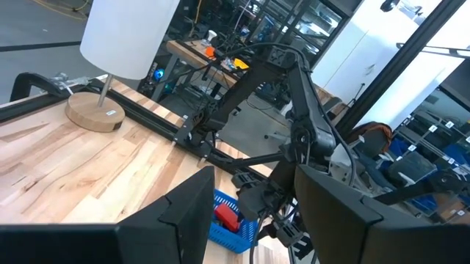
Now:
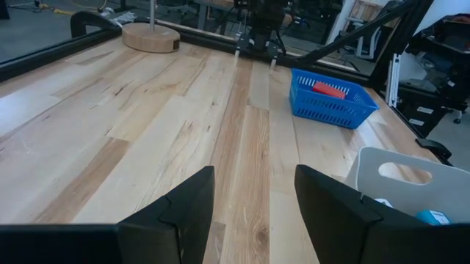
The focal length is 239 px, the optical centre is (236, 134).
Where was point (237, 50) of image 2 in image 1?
[174, 141]
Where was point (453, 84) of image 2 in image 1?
hidden
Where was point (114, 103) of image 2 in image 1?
[19, 204]
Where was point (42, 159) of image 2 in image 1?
out of view
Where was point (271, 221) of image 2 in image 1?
out of view
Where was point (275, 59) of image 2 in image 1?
[204, 157]
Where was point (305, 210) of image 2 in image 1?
on the gripper
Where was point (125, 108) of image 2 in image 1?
[29, 212]
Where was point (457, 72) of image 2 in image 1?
hidden
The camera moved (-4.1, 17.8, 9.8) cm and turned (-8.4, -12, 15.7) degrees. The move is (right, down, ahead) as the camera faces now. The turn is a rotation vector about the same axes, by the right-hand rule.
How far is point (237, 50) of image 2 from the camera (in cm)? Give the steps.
In image 1: (174, 141)
Lens distortion: small
Without the rotation = (174, 141) rotated by (8.4, 12, -15.7) degrees = (224, 116)
Disparity in y = 116 - 50 = 66 px
Pixels from centre = 116 - 134 = -18 px
Depth = (focal length * move down - pixels from centre * move ahead) / disparity = (239 * 17.8 - (-18) * 9.8) / 66 = (4254.2 - (-176.4)) / 66 = 4430.6 / 66 = 67.1 cm
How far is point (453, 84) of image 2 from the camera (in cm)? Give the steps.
In image 1: hidden, so can't triangulate
Estimated depth ~ 71.3 cm
